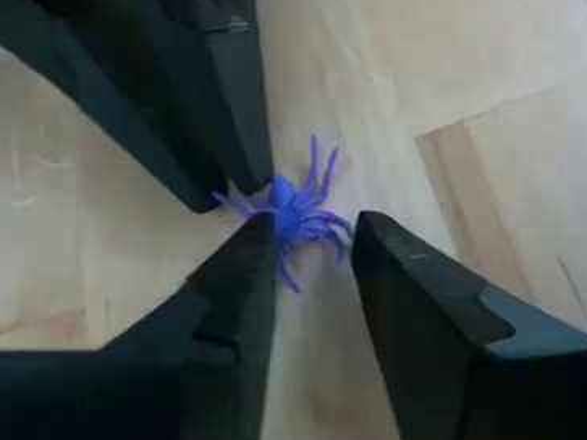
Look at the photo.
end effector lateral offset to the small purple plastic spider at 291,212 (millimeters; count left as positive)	8
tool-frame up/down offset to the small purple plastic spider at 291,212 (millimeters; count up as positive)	3
